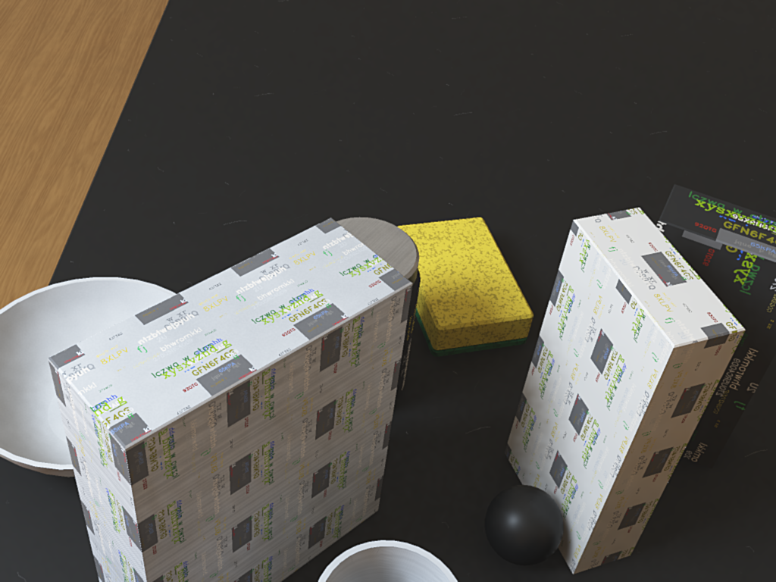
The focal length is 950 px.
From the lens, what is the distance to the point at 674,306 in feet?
1.438

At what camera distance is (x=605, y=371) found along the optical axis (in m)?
0.478

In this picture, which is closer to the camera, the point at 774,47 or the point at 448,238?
the point at 448,238

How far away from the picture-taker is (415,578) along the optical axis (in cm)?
44.7

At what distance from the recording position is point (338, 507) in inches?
20.87

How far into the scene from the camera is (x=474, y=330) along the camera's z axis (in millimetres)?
659

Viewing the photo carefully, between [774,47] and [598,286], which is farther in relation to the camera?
[774,47]

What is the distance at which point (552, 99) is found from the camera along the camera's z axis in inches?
36.59

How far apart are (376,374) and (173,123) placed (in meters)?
0.456

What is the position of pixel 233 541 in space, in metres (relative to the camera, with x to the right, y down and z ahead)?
(-0.076, 0.123, 0.466)

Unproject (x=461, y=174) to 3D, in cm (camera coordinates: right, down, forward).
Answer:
(6.4, -10.1, 82.7)

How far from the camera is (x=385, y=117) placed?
880mm

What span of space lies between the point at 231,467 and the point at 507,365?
291mm

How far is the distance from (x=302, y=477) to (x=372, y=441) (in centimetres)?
5.0

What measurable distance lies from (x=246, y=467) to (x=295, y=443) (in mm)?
29

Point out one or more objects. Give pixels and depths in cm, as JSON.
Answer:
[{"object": "sponge", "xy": [466, 289], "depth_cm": 67.8}]

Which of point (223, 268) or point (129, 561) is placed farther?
point (223, 268)

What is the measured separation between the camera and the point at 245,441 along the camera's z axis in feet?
1.378
